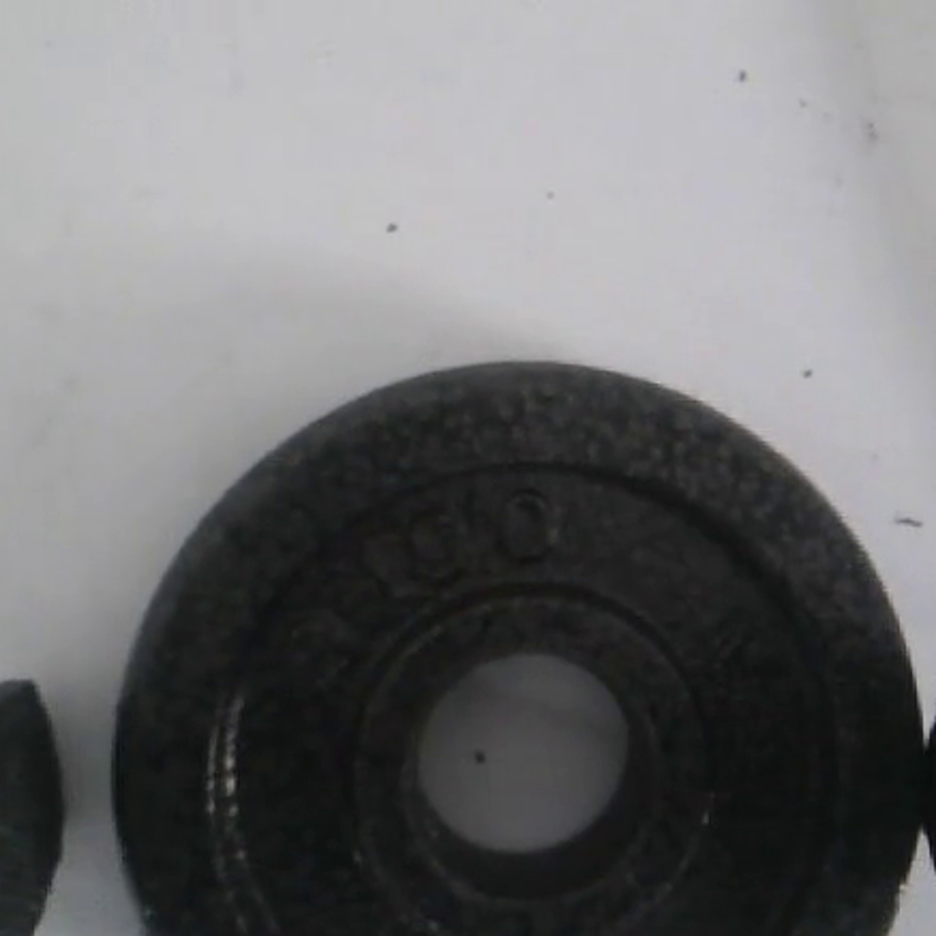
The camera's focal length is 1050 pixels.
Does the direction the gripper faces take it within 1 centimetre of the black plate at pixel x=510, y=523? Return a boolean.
False

